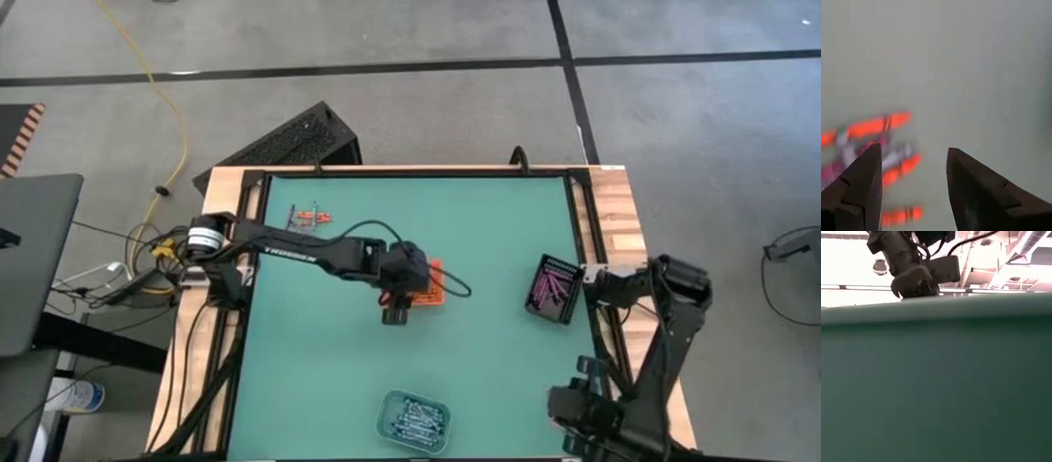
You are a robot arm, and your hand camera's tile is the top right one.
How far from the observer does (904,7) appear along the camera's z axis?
0.19 meters

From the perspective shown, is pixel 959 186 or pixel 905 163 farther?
pixel 905 163

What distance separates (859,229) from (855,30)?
6.04 inches

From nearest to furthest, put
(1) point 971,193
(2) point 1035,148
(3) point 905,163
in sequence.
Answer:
1. (1) point 971,193
2. (3) point 905,163
3. (2) point 1035,148

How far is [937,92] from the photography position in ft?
0.68

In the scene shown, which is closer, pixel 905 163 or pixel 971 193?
pixel 971 193

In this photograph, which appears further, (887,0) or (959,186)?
(887,0)

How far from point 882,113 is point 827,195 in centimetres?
13.3

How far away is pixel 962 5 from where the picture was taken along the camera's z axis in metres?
0.21

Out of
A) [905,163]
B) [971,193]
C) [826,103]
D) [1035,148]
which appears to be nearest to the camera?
[971,193]

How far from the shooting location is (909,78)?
197 mm

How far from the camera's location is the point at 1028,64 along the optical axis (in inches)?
9.32

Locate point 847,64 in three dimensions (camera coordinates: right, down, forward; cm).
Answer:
(-6.4, -3.6, 17.8)

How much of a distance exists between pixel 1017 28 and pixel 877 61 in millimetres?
121

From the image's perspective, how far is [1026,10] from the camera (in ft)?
0.76

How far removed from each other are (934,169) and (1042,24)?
15.2 centimetres

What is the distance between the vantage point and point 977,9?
213mm

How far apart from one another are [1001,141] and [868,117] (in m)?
0.12

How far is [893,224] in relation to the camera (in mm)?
205

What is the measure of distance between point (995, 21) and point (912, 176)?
141mm

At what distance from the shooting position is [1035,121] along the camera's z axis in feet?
0.81

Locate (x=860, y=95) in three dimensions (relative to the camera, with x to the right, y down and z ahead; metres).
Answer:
(-0.056, -0.015, 0.184)

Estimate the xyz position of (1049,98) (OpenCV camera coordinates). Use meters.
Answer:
(0.097, -0.015, 0.249)
